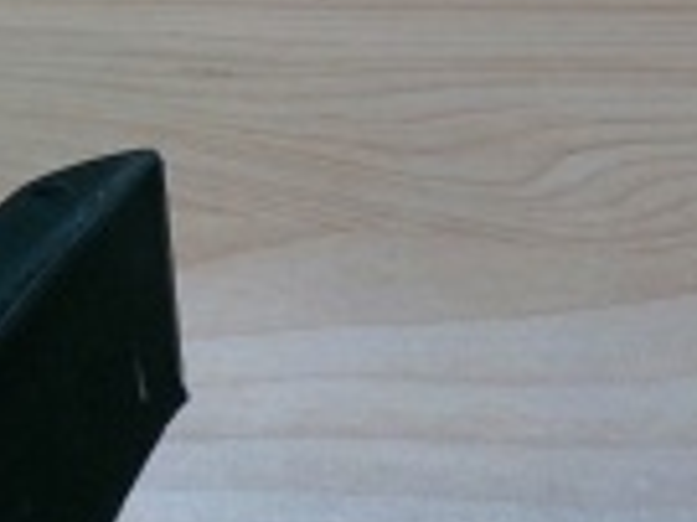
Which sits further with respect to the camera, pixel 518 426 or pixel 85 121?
pixel 85 121

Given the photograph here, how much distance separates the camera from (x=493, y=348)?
0.638 feet

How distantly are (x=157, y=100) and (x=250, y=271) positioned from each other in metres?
0.057

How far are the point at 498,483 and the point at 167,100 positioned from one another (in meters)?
0.118

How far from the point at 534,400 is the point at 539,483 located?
15 millimetres

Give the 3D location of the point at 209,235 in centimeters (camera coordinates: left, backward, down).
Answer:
(2.6, -22.3, -0.5)

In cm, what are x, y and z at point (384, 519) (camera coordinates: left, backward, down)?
(-0.6, -17.9, 3.9)

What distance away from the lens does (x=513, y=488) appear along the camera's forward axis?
17.8cm

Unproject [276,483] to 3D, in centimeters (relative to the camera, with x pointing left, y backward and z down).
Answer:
(1.1, -18.6, 3.5)

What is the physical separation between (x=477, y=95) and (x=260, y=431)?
0.282 ft

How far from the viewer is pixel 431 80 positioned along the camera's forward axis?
0.241m

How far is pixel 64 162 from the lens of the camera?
0.243 metres

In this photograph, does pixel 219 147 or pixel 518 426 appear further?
pixel 219 147

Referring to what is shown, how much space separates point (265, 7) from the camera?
0.266 metres

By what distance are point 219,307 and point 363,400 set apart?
35 millimetres

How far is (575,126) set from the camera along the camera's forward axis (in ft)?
0.736

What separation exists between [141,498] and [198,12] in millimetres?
125

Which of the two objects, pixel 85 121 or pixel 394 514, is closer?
pixel 394 514

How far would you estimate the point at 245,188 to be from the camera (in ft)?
0.750

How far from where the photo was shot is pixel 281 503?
0.603ft

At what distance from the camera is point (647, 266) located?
0.199 metres
